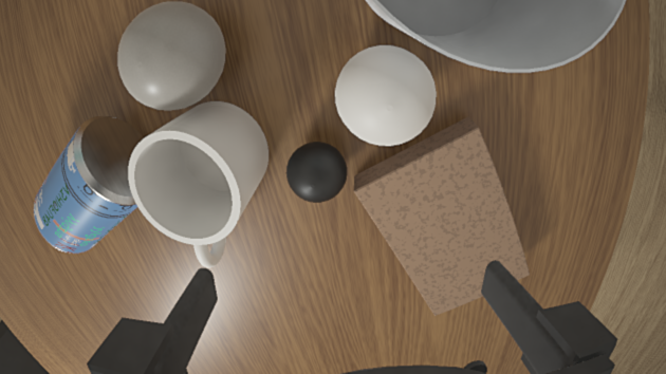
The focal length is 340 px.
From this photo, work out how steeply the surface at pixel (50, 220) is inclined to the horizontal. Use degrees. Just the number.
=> 7
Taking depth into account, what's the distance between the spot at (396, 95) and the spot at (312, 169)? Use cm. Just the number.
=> 7
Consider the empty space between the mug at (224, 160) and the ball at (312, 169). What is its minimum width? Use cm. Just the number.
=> 2
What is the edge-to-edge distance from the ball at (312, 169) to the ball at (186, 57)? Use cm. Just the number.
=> 7
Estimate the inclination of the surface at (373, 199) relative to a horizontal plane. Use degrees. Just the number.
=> 0
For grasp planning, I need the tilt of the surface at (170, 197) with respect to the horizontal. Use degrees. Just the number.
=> 90
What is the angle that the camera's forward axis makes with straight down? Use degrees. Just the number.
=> 28
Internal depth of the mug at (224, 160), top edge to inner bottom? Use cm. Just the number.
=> 6
